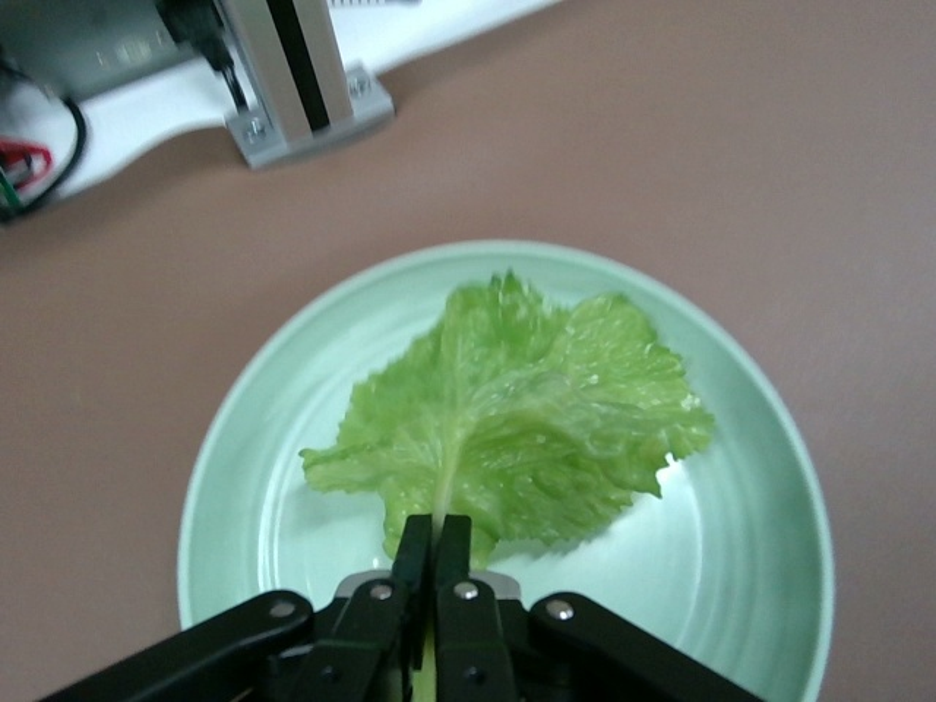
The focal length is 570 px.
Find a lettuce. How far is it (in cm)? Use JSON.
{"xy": [524, 417], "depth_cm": 16.3}
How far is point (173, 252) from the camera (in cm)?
25.9
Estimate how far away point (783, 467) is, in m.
0.185
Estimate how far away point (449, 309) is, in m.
0.182
